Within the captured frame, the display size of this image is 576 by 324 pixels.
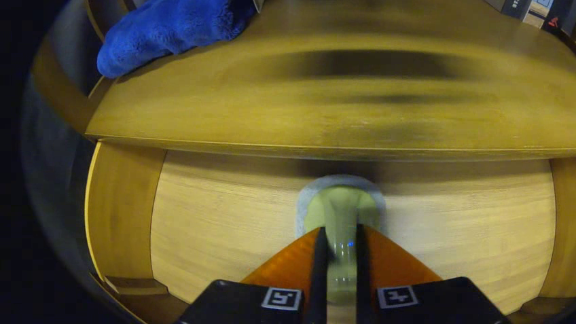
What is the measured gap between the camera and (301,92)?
9.3 cm

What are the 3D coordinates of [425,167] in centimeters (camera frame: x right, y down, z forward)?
(12.1, 0.8, 17.1)

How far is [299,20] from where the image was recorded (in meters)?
0.123

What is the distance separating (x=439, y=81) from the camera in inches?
3.02

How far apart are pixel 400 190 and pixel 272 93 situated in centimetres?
14.1

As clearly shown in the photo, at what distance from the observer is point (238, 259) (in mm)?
184

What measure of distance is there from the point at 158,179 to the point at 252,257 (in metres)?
0.160

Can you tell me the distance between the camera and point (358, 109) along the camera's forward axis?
82 mm

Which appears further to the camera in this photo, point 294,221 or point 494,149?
point 294,221

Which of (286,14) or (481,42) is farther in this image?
(286,14)

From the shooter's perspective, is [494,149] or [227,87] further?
[227,87]

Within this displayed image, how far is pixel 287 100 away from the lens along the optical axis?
93 mm

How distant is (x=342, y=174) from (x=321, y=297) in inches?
4.61

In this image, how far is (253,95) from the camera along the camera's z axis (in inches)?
3.92

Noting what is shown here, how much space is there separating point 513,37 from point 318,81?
168mm

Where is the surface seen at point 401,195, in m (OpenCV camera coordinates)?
(0.093, 0.035, 0.168)

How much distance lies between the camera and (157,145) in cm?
11.4

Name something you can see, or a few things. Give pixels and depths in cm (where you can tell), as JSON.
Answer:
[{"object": "countertop", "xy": [350, 94], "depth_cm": 8.6}, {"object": "drawer knob", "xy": [340, 210]}, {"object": "blue towel", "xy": [187, 15], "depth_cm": 9.5}]
